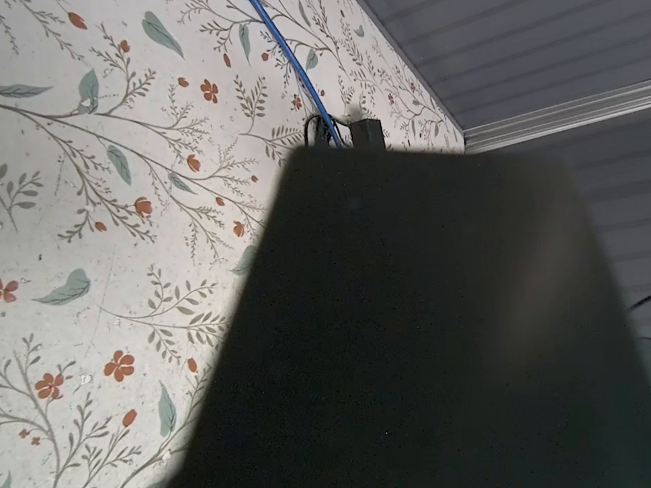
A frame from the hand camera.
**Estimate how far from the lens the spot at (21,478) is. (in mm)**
~247 mm

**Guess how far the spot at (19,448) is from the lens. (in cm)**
~24.9 cm

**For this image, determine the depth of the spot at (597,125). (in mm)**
~819 mm

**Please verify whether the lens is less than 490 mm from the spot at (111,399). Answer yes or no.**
yes

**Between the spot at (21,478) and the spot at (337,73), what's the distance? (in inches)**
~17.4 in

